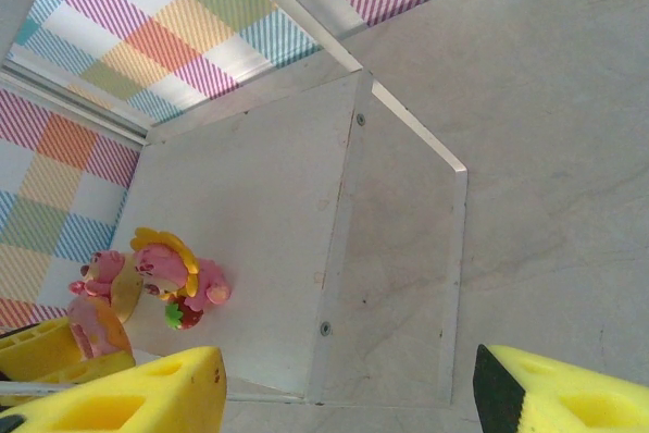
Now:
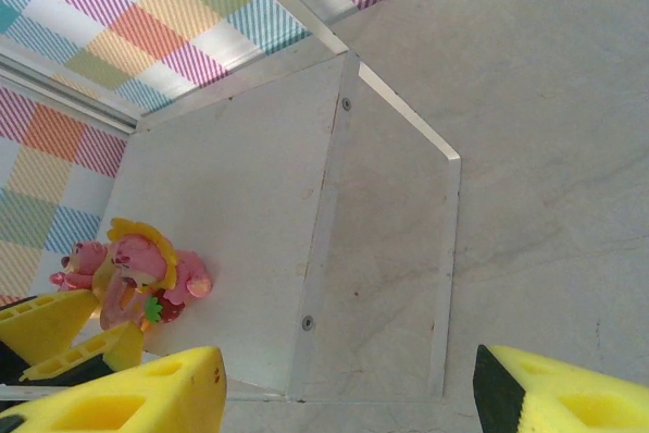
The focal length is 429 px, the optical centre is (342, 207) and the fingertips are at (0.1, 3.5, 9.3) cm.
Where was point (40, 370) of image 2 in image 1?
[67, 374]
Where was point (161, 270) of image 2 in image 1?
[183, 277]
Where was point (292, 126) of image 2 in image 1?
[309, 140]
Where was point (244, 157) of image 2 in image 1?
[260, 168]
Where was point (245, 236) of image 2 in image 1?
[262, 245]
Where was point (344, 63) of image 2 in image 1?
[358, 81]
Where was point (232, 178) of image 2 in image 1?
[249, 190]
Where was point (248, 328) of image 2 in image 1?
[266, 333]
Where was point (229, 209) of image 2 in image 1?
[247, 219]
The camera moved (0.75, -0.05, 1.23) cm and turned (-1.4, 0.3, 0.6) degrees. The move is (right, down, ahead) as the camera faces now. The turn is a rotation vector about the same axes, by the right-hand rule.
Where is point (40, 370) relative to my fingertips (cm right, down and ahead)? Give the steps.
Same point in image 1: (67, 374)
Lens distortion: small
Corrected for the turn = (67, 374) rotated by (1.4, -0.3, -0.6) degrees = (68, 365)
Disparity in x = 68 - 40 = 28 px
Pixels from centre = 68 - 342 = -274 px
Depth = (focal length * move right - pixels from centre * move ahead) / disparity = (429 * 0.75 - (-274) * 1.23) / 28 = (321.75 - (-337.02)) / 28 = 658.77 / 28 = 23.5 cm
Right of the camera ~ -16.8 cm
Down from the camera ~ 9.1 cm
From the fingertips = (right, down, depth) - fingertips = (-16.8, 9.1, 23.5) - (0.1, 3.5, 9.3) = (-16.9, 5.6, 14.2) cm
Between the fingers? no
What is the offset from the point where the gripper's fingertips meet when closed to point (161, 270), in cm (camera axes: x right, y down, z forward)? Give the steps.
Same point in image 1: (183, 277)
Lens distortion: small
Corrected for the turn = (183, 277) rotated by (1.4, -0.3, -0.6) degrees = (182, 268)
Disparity in x = 182 - 161 = 21 px
Pixels from centre = 182 - 342 = -160 px
Depth = (focal length * move right - pixels from centre * move ahead) / disparity = (429 * 0.75 - (-160) * 1.23) / 21 = (321.75 - (-196.8)) / 21 = 518.55 / 21 = 24.7 cm
Right of the camera = (x - centre x) * depth / focal length = (161 - 342) * 24.7 / 429 = -10.4 cm
Down from the camera = (y - centre y) * depth / focal length = (270 - 207) * 24.7 / 429 = 3.6 cm
From the fingertips = (right, down, depth) - fingertips = (-10.4, 3.6, 24.7) - (0.1, 3.5, 9.3) = (-10.5, 0.1, 15.4) cm
Between the fingers? no
